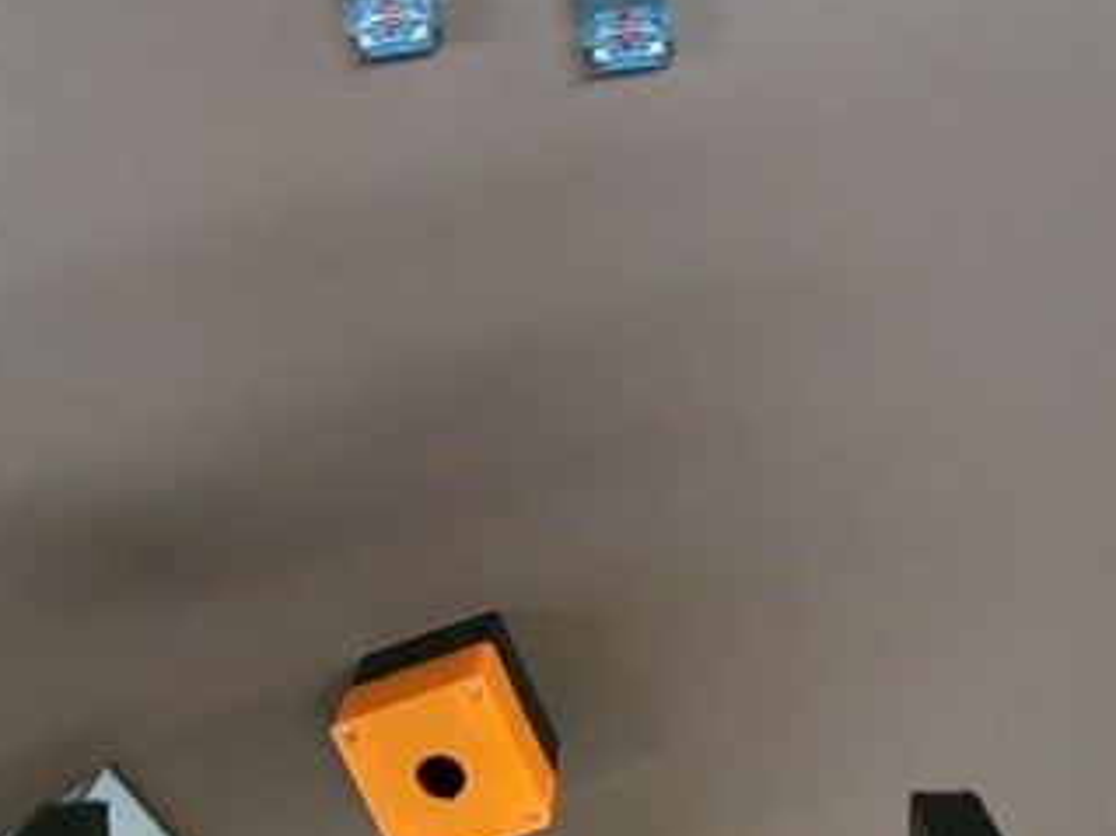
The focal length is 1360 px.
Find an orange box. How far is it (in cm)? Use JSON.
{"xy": [442, 732], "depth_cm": 58.1}
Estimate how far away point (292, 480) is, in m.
0.620
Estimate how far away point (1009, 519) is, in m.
0.608
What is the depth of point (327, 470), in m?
0.618
